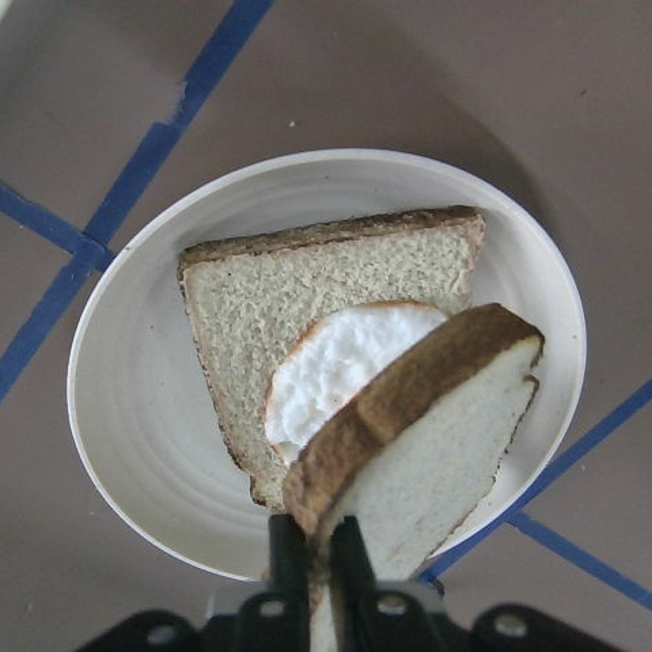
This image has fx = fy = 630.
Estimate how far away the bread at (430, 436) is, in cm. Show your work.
Actual size ≈ 7.7 cm
Edge pixels: (313, 554), (537, 330)
Size in the image = √((537 - 313)² + (554 - 330)²) = 317 px
Distance = focal length × actual size / size in the image = 630 × 7.7 / 317 = 15.3 cm
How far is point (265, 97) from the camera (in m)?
0.211
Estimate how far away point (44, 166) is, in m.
0.218
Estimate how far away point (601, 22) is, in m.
0.207
